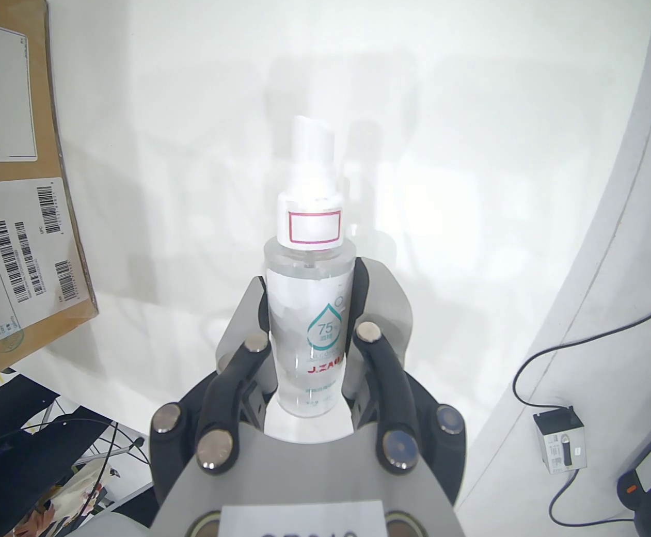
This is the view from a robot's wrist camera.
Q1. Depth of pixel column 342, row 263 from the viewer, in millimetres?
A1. 93mm.

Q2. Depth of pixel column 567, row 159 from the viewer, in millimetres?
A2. 98mm.

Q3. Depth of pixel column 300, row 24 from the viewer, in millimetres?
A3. 100mm.

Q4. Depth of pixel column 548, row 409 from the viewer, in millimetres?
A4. 779mm.

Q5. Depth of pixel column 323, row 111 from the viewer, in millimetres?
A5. 112mm.

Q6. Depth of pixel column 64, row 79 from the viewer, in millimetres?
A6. 134mm.

